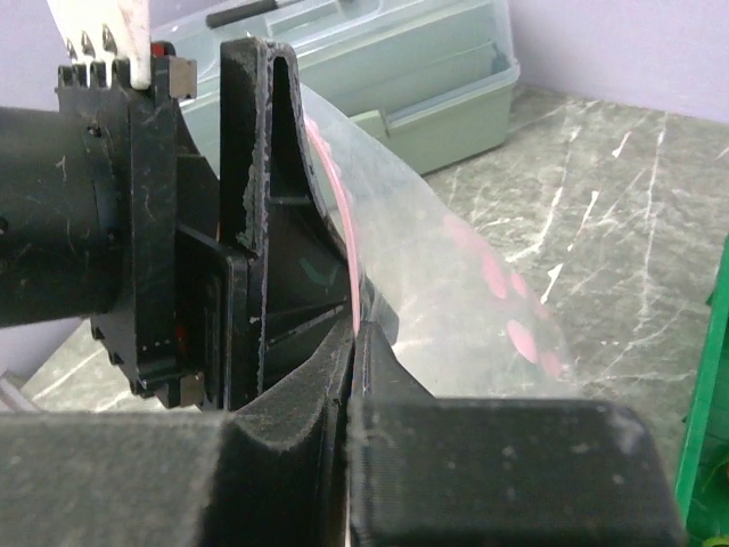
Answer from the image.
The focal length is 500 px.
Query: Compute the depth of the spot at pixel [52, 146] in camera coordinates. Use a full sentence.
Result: Measured from the camera, the spot at pixel [52, 146] is 12 centimetres away.
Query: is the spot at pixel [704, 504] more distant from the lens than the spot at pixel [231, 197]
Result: Yes.
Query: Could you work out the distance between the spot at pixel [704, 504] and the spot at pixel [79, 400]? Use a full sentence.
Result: Between the spot at pixel [704, 504] and the spot at pixel [79, 400], the distance is 64 centimetres.
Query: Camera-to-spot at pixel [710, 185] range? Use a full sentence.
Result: The camera is separated from the spot at pixel [710, 185] by 54 centimetres.
